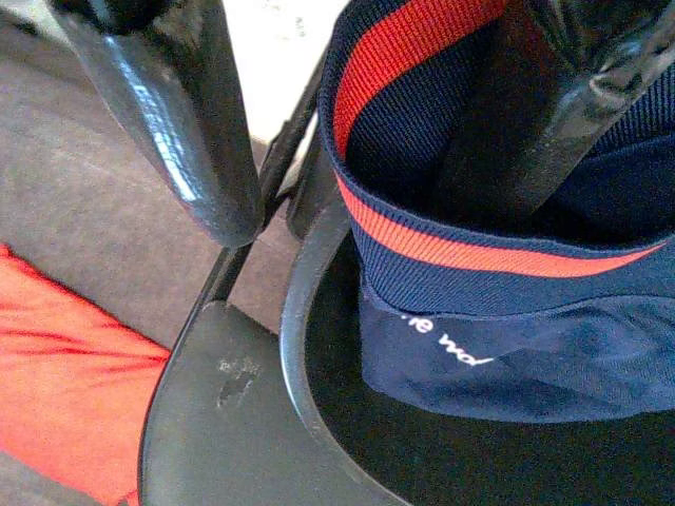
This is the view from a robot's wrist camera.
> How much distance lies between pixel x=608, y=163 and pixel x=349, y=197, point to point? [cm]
About 5.2 cm.
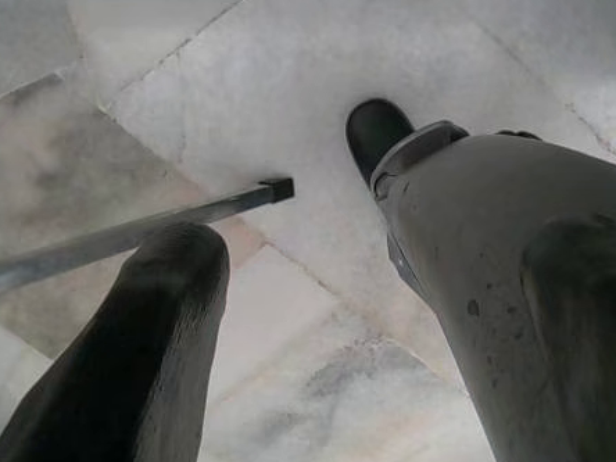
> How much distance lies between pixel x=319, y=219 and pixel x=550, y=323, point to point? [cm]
About 50.8 cm.
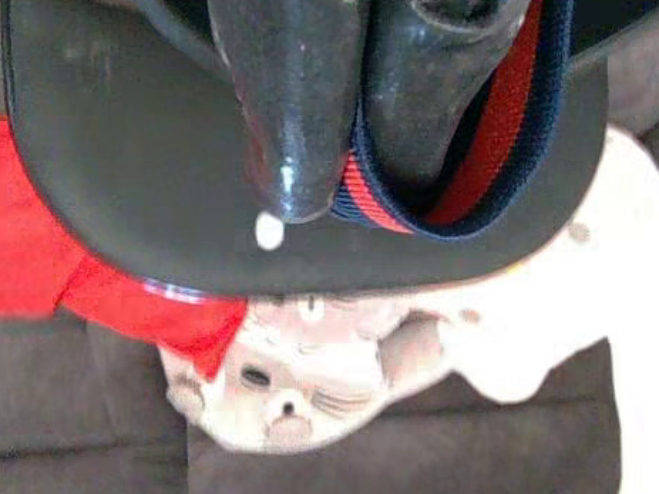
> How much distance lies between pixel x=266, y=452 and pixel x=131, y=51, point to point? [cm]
About 68.9 cm.
